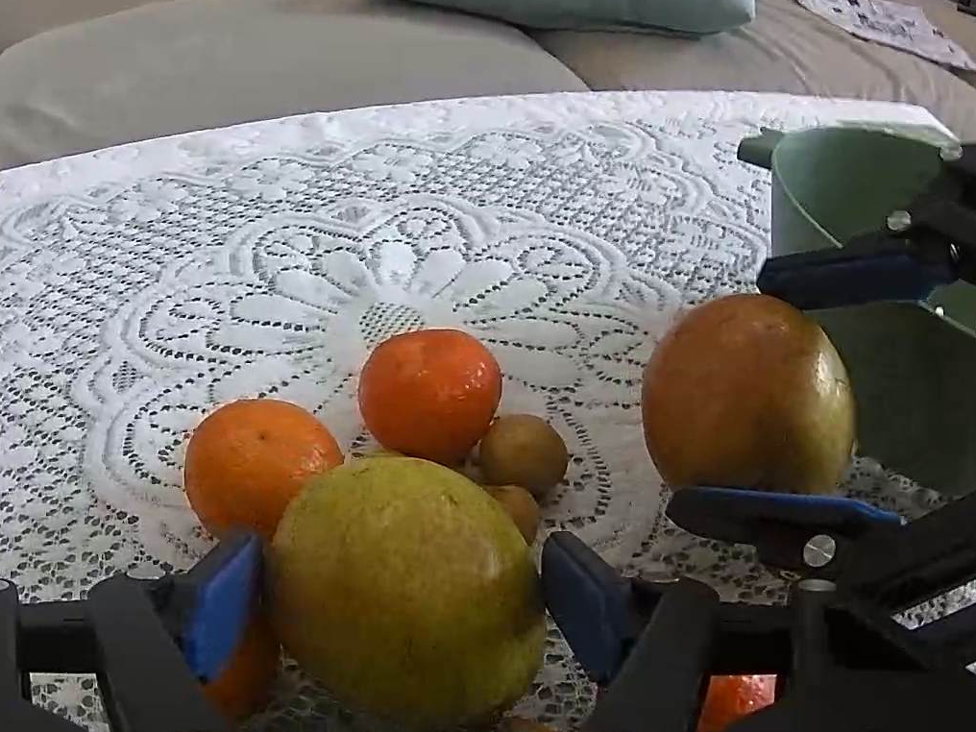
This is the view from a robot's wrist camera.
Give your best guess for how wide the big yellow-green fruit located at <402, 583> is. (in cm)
Close to 5.6 cm.
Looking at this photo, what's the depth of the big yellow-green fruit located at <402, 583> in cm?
It's about 13.2 cm away.
